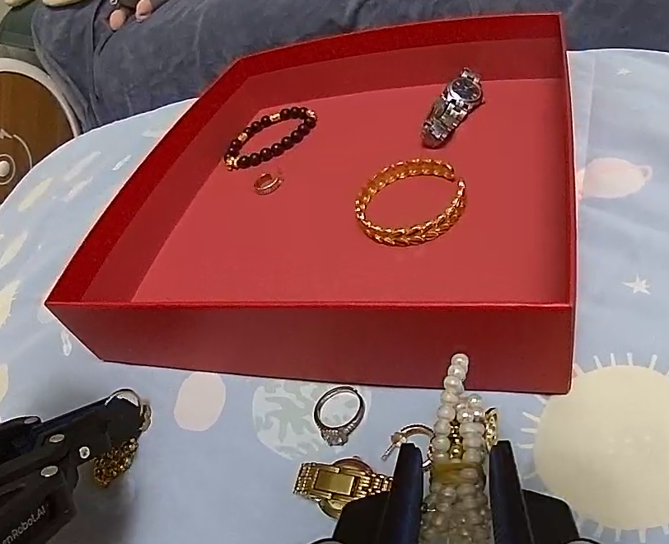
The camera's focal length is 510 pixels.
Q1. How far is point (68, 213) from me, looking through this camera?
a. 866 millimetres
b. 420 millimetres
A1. b

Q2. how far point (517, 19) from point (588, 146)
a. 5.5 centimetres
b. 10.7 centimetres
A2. b

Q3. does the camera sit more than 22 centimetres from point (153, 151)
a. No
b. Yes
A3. b

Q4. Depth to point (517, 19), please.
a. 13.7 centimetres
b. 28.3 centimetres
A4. b

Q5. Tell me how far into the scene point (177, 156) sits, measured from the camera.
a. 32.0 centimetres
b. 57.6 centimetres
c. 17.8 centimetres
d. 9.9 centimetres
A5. a

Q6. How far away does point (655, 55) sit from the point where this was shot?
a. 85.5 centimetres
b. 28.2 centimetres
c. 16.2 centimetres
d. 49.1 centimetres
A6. b

